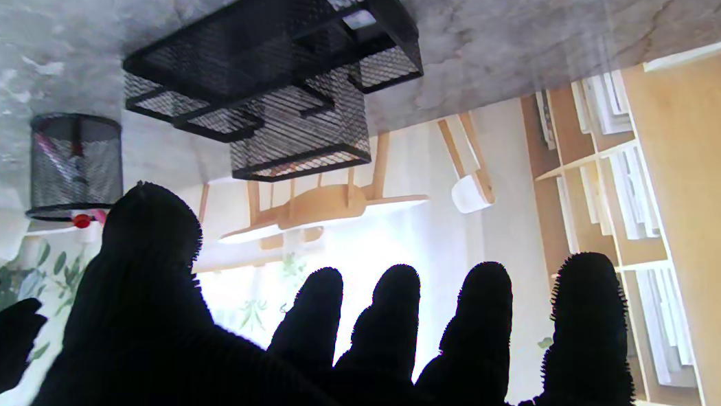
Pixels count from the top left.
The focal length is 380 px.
depth reading for the spot at (x=339, y=165): 31 cm
the spot at (x=302, y=5) distance from lens: 23 cm
camera depth of the spot at (x=381, y=78): 30 cm
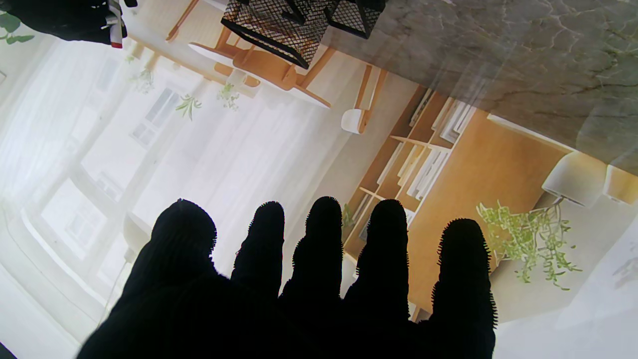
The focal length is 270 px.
depth reading for the organizer at (x=299, y=25): 28 cm
the spot at (x=52, y=130) distance from lens: 72 cm
camera depth of the spot at (x=620, y=57): 20 cm
